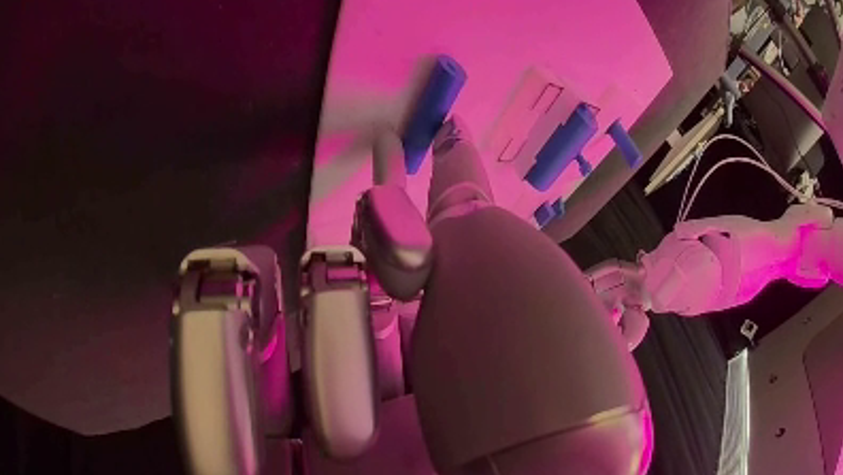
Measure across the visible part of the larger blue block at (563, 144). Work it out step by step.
Actual span ≈ 6.4 cm
Endpoints: (531, 181), (595, 111)
Apparent span = √((595 − 531)² + (181 − 111)²) = 95 px
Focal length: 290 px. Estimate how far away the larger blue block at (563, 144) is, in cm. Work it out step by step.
Depth = focal length × actual span ÷ apparent span = 290 × 6.4 ÷ 95 = 19.5 cm
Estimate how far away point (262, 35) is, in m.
0.075
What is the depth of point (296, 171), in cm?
12.5
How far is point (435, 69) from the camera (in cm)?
11.9
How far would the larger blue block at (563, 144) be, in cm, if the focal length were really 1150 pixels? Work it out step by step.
Depth = focal length × actual span ÷ apparent span = 1150 × 6.4 ÷ 95 = 77.5 cm
